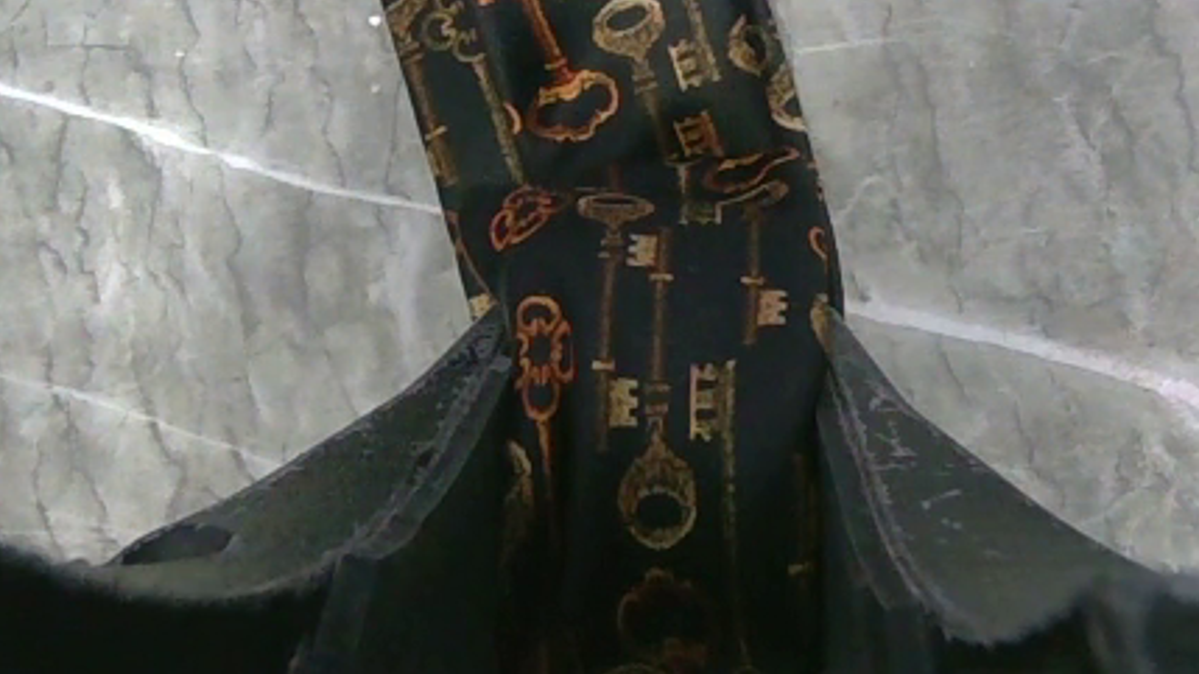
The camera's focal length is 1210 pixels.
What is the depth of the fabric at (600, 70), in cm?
16.5
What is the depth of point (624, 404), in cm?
12.1
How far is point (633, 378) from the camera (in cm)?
12.3
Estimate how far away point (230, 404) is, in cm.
17.1
